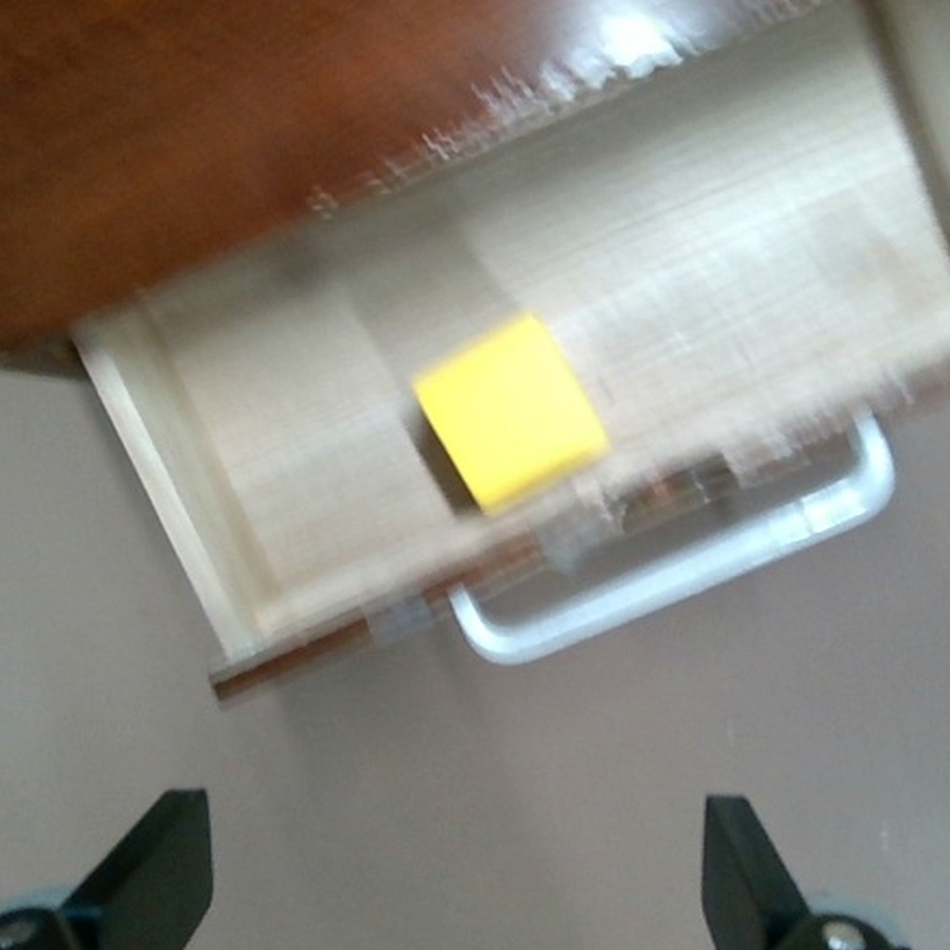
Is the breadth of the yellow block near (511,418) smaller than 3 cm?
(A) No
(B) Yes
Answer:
A
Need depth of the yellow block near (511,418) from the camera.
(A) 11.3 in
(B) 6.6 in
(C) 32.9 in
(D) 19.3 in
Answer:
A
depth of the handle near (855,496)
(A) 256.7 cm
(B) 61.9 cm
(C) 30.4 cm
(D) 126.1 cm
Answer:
C
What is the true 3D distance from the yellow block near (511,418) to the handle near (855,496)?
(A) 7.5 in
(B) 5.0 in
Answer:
B
